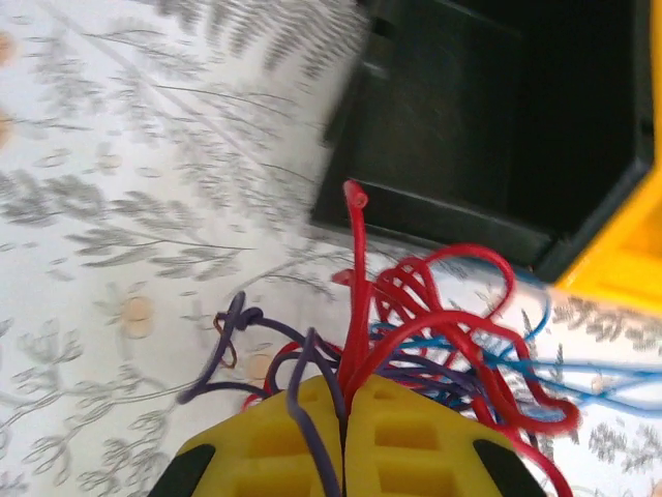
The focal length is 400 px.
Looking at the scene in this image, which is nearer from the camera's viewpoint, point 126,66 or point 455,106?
point 126,66

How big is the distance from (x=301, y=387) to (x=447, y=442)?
0.033 m

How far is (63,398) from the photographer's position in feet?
0.511

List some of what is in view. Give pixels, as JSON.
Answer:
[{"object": "cables", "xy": [414, 323]}]

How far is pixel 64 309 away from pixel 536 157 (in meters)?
0.239

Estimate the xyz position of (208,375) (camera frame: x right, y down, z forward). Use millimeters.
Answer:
(-53, 53, 168)

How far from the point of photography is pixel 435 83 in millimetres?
230

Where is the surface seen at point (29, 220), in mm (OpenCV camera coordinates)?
(-127, -12, 166)

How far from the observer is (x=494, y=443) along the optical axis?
0.062 meters

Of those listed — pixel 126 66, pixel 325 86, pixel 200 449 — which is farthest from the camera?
pixel 325 86

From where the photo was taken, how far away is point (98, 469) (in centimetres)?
15.4

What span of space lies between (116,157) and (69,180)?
0.021m

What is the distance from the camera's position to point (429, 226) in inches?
6.93

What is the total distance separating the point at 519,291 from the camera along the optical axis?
0.217m

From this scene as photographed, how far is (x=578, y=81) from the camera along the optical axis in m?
0.202

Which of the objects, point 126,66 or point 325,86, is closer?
point 126,66

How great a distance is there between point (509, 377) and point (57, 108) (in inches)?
9.88

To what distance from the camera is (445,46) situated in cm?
23.8
